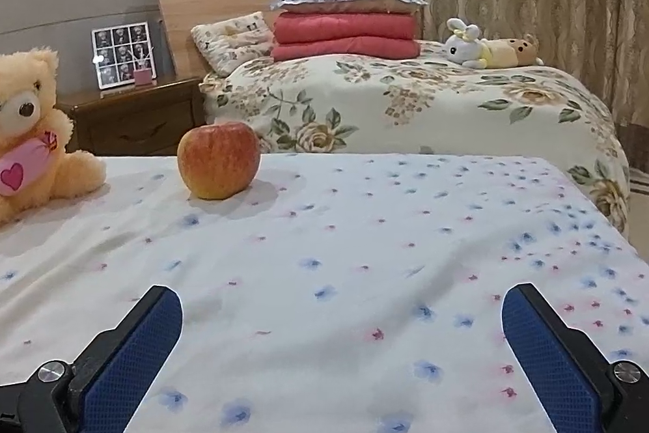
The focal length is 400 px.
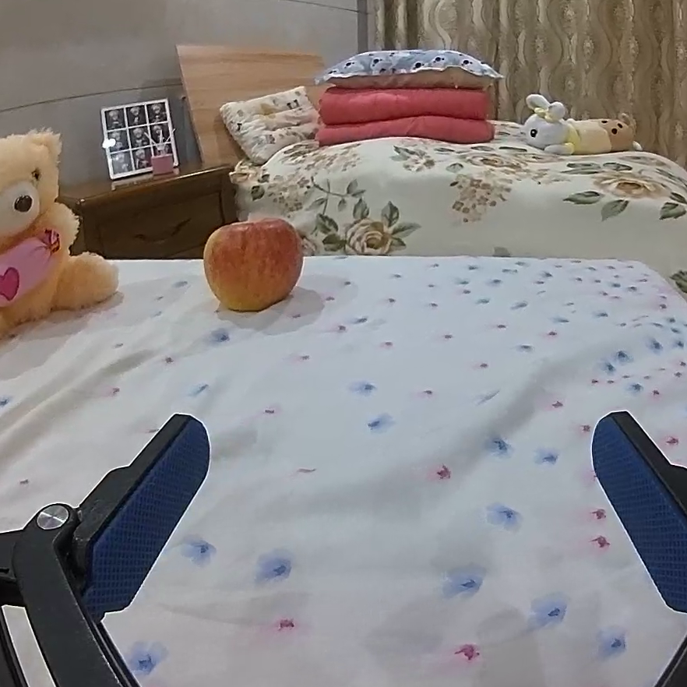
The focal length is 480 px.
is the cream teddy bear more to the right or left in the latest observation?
left
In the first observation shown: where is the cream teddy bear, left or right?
left
